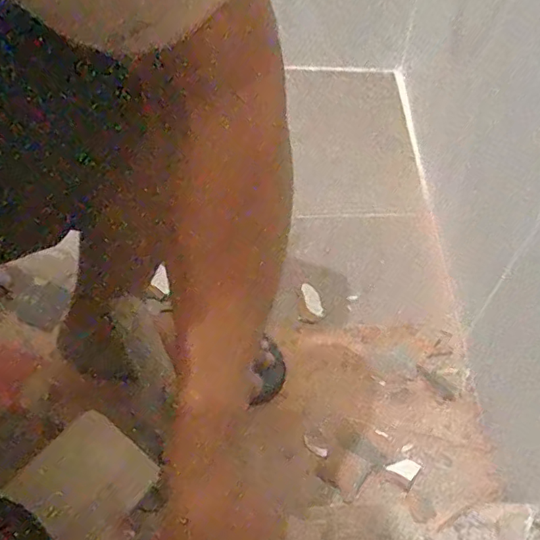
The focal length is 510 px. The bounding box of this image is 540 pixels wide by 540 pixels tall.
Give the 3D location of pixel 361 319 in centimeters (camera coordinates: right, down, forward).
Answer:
(13.4, 7.2, 73.1)

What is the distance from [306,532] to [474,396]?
30.7 cm

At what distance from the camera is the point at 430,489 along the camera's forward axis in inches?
22.65

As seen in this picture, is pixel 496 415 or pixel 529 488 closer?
pixel 529 488

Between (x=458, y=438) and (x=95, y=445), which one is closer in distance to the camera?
(x=95, y=445)

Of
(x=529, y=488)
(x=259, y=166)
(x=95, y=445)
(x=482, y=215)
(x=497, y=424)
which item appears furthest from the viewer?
(x=482, y=215)

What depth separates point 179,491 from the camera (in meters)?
0.485

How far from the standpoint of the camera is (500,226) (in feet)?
2.309

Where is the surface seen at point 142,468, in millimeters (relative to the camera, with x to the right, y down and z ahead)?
(-121, 191, 491)

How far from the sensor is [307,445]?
0.613 metres

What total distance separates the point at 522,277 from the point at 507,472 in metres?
0.255

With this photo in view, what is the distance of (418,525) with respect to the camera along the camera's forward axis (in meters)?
0.485

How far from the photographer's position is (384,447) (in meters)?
0.604

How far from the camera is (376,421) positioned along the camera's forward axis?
625mm

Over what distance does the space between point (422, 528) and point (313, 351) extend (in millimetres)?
277

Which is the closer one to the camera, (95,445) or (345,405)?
(95,445)

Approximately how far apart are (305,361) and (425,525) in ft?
0.880

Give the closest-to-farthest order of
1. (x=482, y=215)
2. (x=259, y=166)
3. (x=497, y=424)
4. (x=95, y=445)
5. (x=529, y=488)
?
(x=259, y=166), (x=95, y=445), (x=529, y=488), (x=497, y=424), (x=482, y=215)

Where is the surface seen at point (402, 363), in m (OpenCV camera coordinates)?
(0.180, 0.127, 0.678)

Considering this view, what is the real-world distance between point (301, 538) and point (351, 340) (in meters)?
0.298

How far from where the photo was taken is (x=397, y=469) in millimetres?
586

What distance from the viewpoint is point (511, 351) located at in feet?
2.152

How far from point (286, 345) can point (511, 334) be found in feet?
1.002
